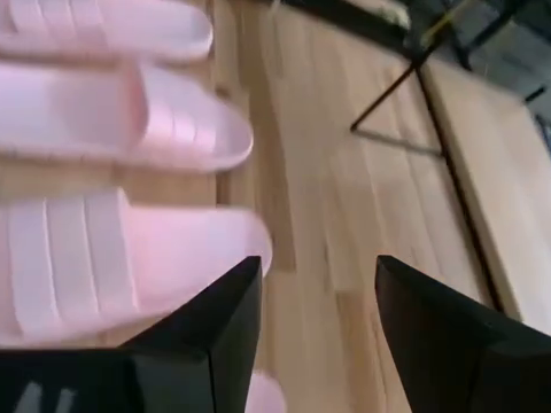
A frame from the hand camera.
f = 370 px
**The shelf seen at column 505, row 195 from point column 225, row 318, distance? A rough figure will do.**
My estimate is 39 cm.

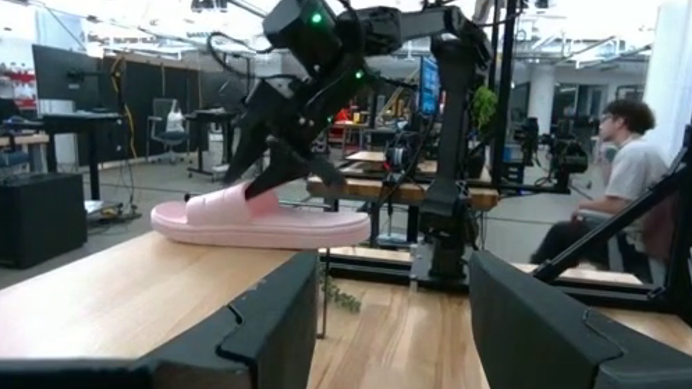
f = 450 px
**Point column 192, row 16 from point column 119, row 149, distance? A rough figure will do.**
My estimate is 182 cm.

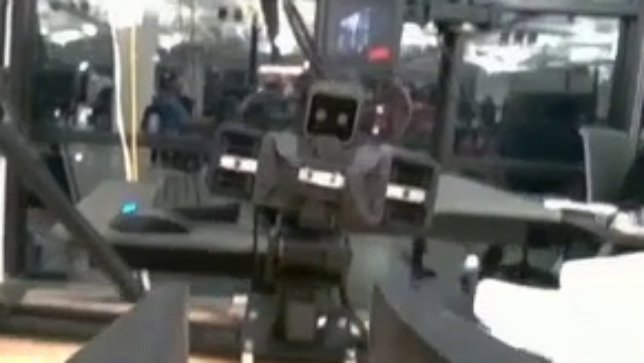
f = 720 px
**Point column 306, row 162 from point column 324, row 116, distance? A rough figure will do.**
My estimate is 6 cm.

